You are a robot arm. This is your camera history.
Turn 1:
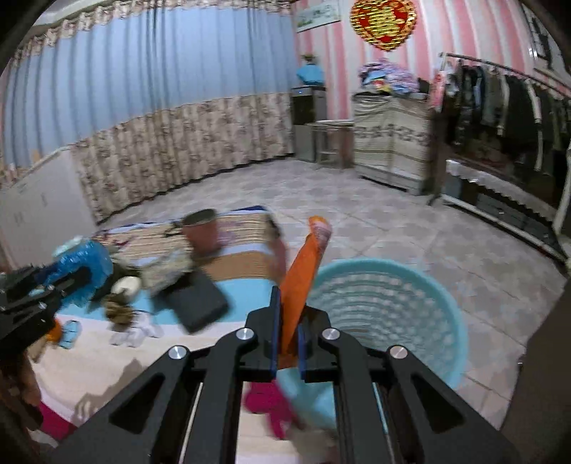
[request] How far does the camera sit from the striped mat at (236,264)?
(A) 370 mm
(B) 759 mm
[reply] A
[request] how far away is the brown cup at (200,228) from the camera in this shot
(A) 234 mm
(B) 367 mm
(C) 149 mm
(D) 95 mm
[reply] B
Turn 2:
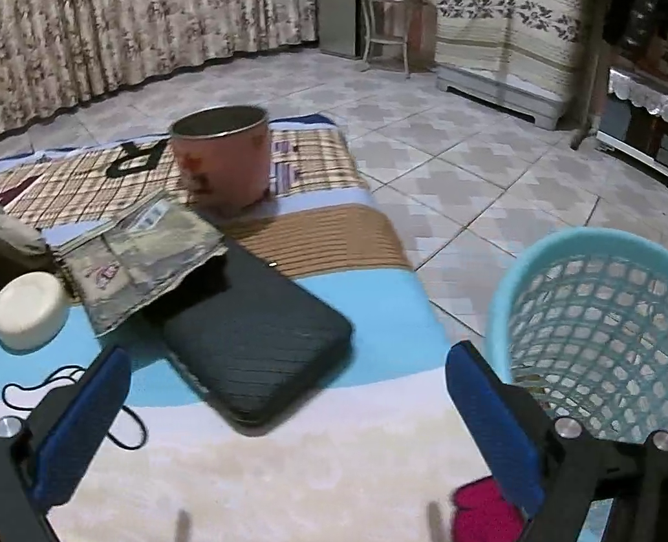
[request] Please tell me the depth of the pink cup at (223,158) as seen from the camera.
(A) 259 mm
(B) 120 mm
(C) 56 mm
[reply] A
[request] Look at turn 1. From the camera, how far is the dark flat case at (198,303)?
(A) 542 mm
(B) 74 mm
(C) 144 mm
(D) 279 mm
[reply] D
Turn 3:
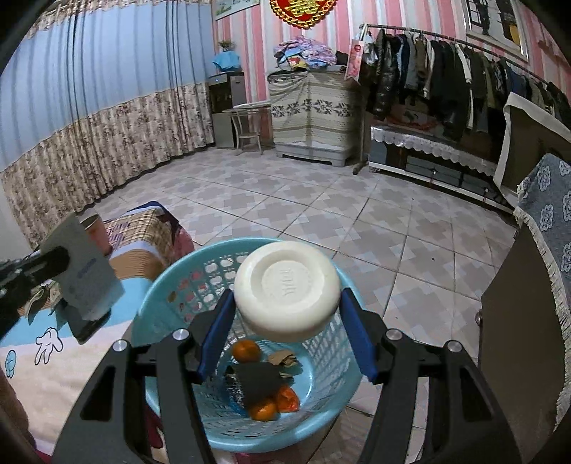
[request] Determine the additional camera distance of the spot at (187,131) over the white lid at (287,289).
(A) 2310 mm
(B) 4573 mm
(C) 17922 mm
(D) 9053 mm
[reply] A
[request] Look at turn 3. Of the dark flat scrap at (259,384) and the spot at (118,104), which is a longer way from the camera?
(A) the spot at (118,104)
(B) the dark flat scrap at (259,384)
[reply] A
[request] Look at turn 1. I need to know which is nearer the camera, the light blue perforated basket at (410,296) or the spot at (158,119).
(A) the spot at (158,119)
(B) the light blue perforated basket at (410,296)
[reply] B
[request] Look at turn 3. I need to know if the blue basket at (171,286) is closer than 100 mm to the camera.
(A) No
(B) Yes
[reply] A
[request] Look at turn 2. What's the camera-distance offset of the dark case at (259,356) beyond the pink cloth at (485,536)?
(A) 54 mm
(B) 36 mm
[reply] A
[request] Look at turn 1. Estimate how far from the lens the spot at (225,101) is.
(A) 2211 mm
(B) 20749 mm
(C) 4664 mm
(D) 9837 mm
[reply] A
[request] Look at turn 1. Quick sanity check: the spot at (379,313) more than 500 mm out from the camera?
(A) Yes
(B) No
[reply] B
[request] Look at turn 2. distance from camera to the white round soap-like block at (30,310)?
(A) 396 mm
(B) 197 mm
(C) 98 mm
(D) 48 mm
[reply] B
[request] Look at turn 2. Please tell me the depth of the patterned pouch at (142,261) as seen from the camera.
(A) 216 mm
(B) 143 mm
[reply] A
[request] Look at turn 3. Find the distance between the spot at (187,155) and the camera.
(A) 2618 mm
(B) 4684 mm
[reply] A
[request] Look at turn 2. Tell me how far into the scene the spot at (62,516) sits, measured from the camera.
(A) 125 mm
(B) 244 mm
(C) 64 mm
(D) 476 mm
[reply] A
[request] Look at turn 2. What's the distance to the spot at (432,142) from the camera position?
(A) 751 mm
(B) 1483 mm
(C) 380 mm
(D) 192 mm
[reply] B
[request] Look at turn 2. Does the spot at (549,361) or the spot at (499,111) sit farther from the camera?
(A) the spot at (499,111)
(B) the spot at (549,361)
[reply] A
